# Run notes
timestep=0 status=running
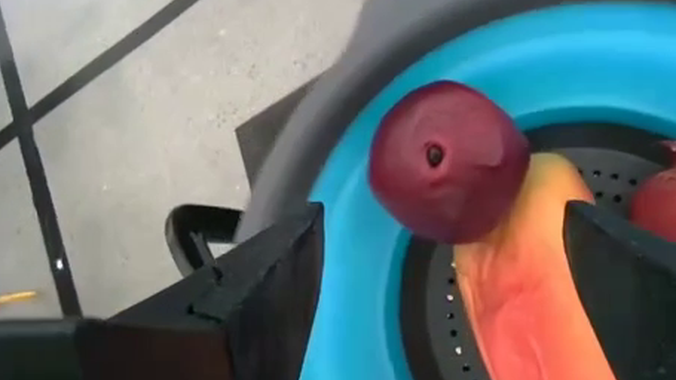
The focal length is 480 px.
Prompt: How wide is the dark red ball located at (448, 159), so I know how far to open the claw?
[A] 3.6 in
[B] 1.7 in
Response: B

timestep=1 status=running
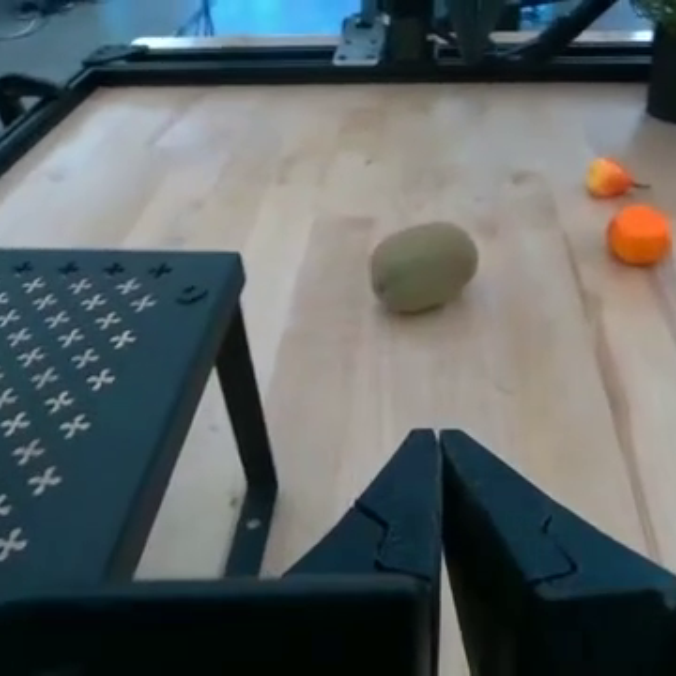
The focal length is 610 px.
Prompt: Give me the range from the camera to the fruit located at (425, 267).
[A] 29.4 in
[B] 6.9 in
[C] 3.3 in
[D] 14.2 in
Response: D

